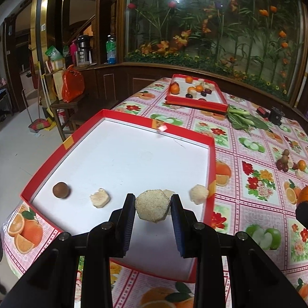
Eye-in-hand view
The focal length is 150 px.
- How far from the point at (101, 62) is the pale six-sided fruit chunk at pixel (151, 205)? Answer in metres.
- 1.574 metres
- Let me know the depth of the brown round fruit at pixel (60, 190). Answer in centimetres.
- 17.2 centimetres
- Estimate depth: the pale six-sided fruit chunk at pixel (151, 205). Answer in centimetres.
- 11.1 centimetres
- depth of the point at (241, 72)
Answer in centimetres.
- 101.7 centimetres
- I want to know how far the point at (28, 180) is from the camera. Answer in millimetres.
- 1039 millimetres
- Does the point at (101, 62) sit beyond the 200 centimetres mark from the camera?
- no
